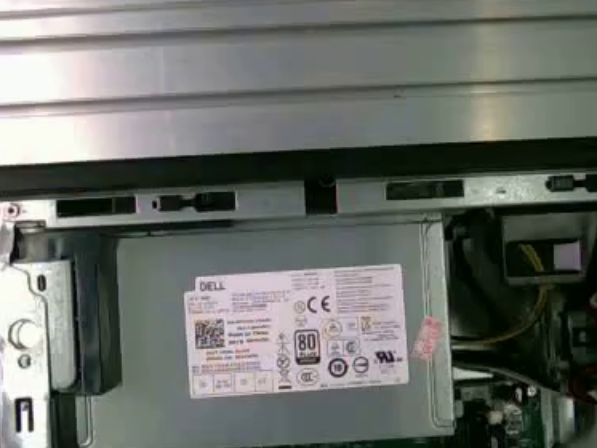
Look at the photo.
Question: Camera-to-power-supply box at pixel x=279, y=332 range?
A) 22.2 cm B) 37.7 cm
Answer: A

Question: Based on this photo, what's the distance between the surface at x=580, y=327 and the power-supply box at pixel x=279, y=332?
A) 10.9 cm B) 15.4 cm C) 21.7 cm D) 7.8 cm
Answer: C

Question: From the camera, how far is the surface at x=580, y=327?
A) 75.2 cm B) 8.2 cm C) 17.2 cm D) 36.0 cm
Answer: D

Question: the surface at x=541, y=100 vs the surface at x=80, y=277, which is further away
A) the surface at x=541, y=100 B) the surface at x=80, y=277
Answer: A

